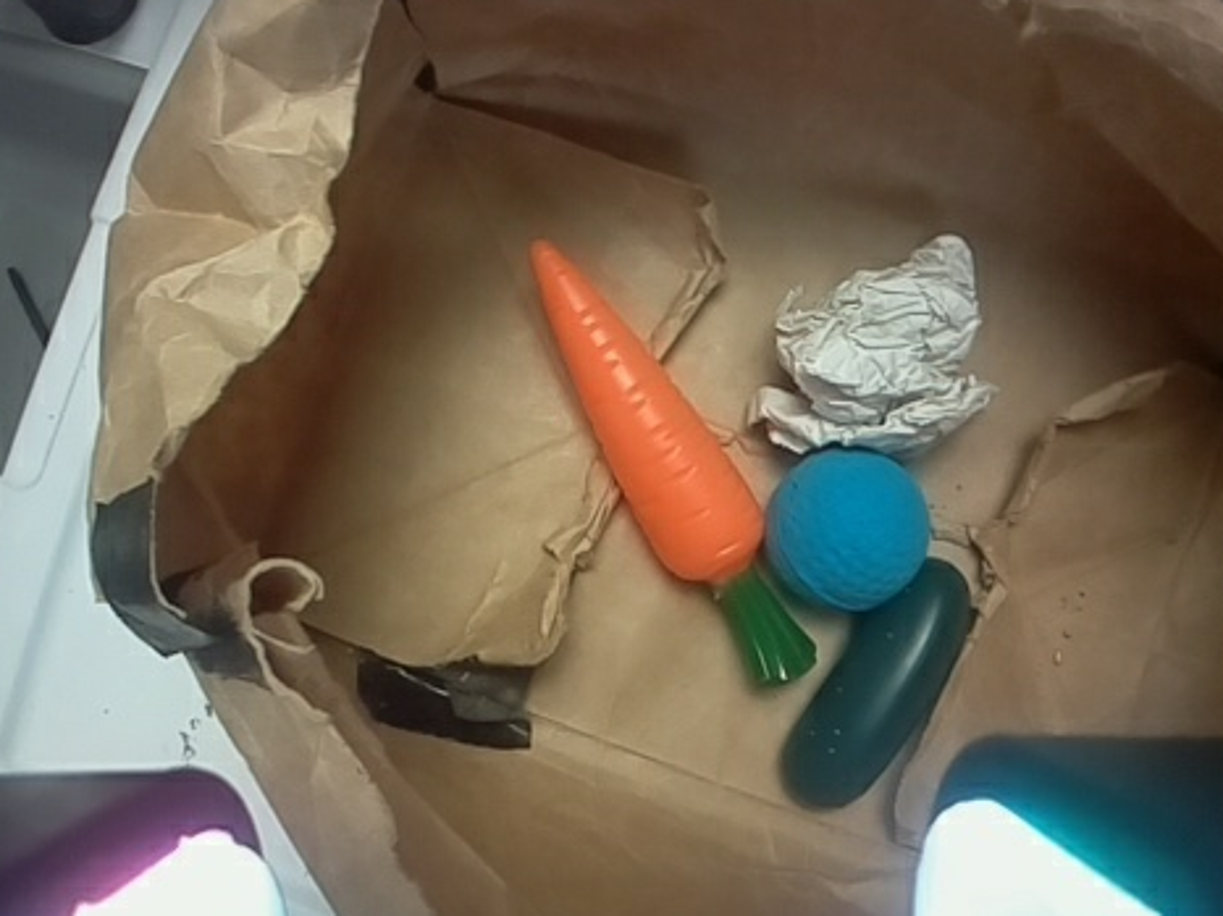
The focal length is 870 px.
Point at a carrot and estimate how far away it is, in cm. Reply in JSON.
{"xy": [654, 426], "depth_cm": 20.6}
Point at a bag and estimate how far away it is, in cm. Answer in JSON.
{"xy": [457, 744], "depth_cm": 22.8}
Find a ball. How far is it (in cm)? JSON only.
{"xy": [846, 531], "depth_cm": 19.9}
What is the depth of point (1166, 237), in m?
0.192
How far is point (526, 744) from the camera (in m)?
0.227
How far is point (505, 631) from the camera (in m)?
0.220
